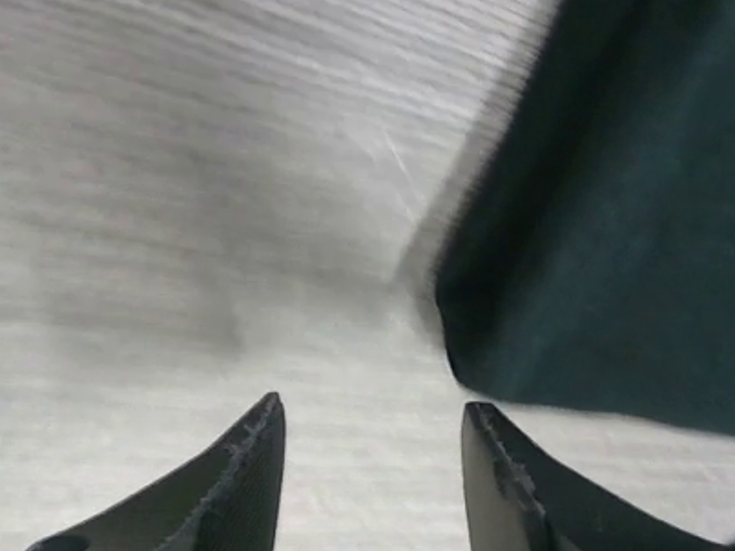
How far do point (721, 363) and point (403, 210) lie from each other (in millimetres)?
100

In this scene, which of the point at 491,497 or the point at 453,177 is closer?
the point at 491,497

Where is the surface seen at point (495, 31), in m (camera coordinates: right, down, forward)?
(0.025, -0.048, 0.144)

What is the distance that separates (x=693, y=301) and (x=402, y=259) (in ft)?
0.252

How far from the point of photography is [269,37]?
131mm

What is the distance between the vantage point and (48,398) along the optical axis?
0.150m

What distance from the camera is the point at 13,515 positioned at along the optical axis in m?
0.161

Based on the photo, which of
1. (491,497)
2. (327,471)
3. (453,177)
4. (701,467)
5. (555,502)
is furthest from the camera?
(701,467)

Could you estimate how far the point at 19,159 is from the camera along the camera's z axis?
12.8 cm

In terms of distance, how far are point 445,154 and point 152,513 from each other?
96 millimetres

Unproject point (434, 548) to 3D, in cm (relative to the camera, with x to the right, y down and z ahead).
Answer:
(2.1, 8.4, 21.3)

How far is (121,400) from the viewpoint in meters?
0.156

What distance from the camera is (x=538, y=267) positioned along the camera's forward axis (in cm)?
15.9

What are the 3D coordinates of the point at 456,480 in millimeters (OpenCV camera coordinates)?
(26, 59, 202)

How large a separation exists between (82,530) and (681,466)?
209mm

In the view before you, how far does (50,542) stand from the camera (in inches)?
3.05

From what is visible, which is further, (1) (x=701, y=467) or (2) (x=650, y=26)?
(1) (x=701, y=467)

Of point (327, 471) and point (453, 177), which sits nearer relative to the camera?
point (453, 177)

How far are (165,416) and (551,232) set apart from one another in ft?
0.313

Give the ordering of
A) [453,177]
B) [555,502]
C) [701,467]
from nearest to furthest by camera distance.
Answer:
[555,502] → [453,177] → [701,467]

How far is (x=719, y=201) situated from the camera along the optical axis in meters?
0.168

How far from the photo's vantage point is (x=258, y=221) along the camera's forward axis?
14.7 cm
